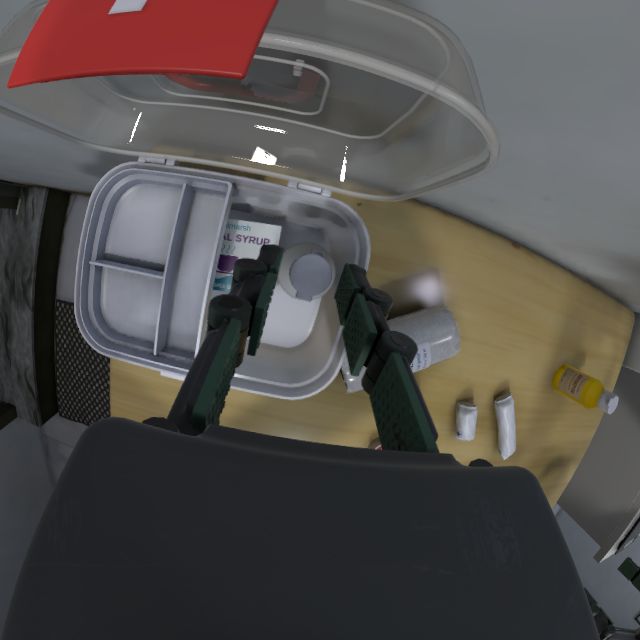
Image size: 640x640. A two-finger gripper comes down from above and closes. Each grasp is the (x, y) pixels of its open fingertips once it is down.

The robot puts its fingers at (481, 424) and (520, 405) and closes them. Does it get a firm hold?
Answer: Yes

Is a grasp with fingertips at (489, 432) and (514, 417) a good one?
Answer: Yes

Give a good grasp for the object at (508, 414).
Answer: [[482, 436], [519, 421]]

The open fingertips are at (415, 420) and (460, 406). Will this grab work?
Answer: No

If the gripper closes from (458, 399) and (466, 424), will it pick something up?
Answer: No

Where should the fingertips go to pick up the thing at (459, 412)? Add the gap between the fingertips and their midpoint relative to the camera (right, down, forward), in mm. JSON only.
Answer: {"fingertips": [[439, 428], [480, 414]], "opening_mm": 60, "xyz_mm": [174, 125, 346]}

